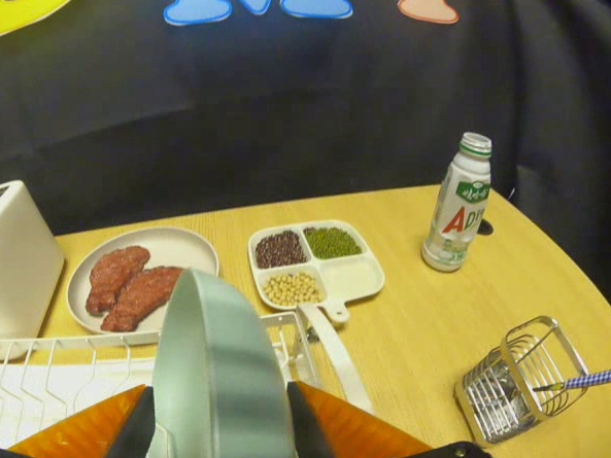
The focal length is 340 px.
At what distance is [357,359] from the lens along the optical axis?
0.312 metres

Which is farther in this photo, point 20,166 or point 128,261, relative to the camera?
point 20,166

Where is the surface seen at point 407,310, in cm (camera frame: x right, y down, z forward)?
(12.2, 10.4, 37.2)

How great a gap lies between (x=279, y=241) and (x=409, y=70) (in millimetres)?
552

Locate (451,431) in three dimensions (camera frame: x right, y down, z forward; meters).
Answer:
(0.150, 0.202, 0.236)

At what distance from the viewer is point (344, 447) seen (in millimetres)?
83

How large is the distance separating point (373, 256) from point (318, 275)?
0.268ft

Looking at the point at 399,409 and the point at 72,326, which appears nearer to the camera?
the point at 399,409

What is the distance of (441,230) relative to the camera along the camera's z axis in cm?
40.3

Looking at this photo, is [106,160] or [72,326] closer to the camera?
[72,326]

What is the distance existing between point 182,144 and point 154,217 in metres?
0.182

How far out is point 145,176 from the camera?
22.87 inches

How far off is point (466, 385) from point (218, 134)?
589 millimetres

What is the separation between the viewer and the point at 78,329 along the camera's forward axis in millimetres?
314

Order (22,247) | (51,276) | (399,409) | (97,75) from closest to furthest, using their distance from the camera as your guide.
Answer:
(399,409)
(22,247)
(51,276)
(97,75)

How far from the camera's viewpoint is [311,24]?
546 mm

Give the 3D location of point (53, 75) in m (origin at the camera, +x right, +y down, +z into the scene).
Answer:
(-0.409, -0.328, 0.408)

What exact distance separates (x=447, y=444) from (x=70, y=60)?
2.588ft

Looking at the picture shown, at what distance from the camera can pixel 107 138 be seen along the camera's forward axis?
1.683 ft

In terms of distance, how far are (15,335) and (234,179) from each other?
508 millimetres

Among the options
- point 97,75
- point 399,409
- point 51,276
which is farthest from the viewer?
point 97,75

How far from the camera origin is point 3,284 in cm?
24.7

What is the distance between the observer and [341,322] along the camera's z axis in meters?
0.344
